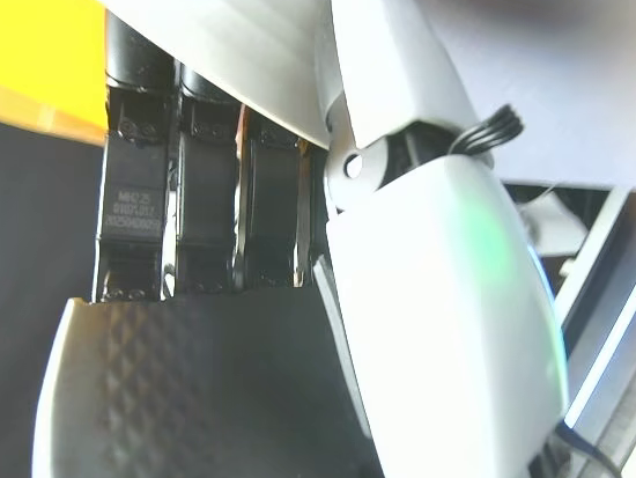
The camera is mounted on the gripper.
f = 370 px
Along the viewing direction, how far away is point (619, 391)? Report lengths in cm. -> 39.0 centimetres
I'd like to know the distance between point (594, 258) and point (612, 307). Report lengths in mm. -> 79 millimetres
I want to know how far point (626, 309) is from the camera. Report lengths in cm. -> 42.0 centimetres
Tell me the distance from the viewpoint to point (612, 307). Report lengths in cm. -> 43.6 centimetres
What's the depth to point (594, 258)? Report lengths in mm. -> 486 millimetres
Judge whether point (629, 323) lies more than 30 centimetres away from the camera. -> yes
